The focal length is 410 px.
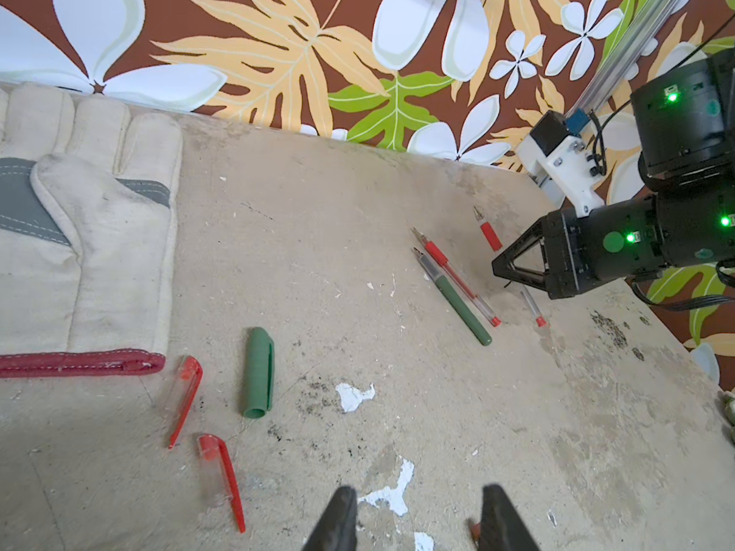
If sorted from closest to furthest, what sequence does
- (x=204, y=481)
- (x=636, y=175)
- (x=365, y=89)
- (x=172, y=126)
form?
(x=204, y=481), (x=172, y=126), (x=365, y=89), (x=636, y=175)

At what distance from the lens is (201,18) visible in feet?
1.400

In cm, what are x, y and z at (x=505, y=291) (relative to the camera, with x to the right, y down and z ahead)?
(16.4, 1.7, 46.1)

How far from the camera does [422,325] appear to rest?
0.369 m

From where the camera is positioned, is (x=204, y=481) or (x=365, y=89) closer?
(x=204, y=481)

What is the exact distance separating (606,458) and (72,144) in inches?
19.57

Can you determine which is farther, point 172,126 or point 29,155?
point 172,126

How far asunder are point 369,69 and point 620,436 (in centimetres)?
49.1

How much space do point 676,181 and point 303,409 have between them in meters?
0.292

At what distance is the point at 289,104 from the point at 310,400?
0.374m

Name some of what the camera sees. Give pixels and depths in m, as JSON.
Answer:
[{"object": "dark green cap", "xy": [258, 371], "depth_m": 0.267}]

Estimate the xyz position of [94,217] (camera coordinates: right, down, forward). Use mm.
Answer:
(-176, -35, 294)

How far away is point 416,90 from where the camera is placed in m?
0.578

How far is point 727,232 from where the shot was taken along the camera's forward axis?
9.42 inches

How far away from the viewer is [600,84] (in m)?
0.697

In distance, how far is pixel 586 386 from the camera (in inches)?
15.82

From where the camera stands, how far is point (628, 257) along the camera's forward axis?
28.8 cm

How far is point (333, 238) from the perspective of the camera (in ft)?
1.317
